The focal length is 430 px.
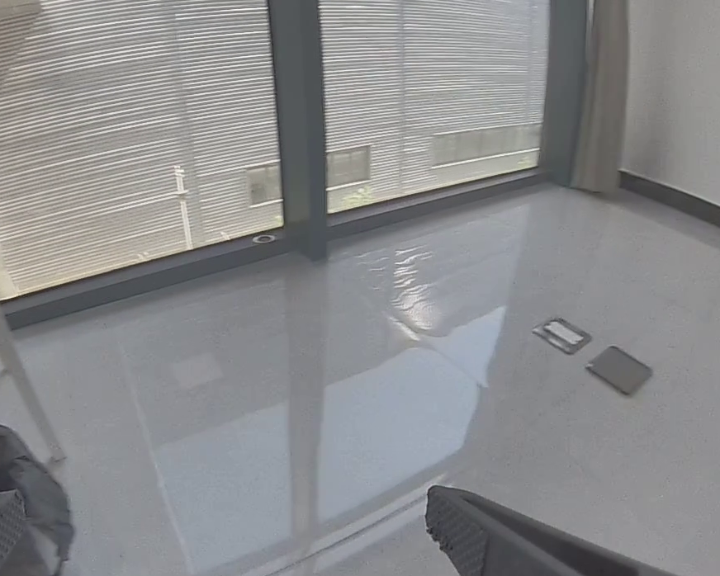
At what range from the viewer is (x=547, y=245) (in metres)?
1.532

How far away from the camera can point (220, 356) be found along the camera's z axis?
3.054ft

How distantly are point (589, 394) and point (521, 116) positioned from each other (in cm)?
150.2

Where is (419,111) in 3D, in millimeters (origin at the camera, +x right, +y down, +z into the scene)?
(247, -652, 1582)

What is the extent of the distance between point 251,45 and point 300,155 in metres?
0.355

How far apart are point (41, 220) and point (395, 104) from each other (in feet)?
4.059

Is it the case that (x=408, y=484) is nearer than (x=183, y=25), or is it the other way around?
(x=408, y=484)

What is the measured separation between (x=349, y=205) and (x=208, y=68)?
0.693 m

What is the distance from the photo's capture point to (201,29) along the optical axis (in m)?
1.001

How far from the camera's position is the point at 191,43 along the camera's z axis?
3.282 ft

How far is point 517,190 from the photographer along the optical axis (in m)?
2.043

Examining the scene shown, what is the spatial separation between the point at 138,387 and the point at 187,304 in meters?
0.337

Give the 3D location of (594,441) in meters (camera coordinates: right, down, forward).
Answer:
(0.466, 0.284, 0.794)

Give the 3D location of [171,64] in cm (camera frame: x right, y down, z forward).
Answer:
(-47.6, -61.5, 98.9)

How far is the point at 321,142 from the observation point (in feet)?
3.912

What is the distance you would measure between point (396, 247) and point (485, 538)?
1388 mm

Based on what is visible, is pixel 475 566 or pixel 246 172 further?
pixel 246 172

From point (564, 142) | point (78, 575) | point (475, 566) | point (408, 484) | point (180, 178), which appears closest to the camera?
point (475, 566)

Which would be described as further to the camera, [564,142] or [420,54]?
[564,142]

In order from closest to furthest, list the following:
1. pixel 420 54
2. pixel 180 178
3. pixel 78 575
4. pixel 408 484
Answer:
pixel 78 575 → pixel 408 484 → pixel 180 178 → pixel 420 54

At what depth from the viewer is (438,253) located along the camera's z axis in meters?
1.433

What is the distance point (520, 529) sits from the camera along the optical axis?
3.19 inches

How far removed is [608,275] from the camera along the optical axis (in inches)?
53.82
